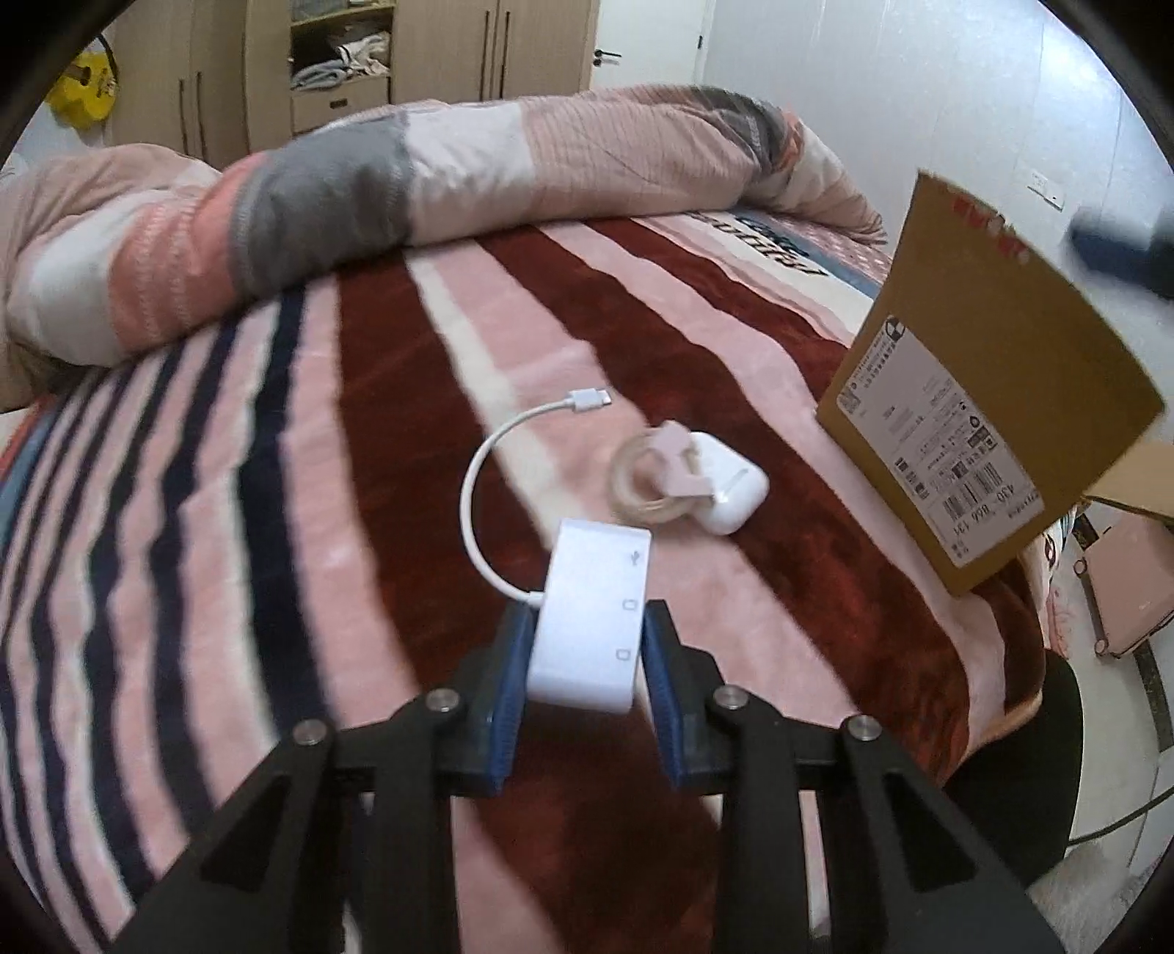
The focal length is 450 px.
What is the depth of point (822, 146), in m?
0.55
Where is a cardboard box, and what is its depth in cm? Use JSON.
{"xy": [960, 349], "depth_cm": 15.1}
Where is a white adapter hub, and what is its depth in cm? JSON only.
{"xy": [585, 654], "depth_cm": 11.0}
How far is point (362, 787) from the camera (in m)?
0.06
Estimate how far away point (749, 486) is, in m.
0.20
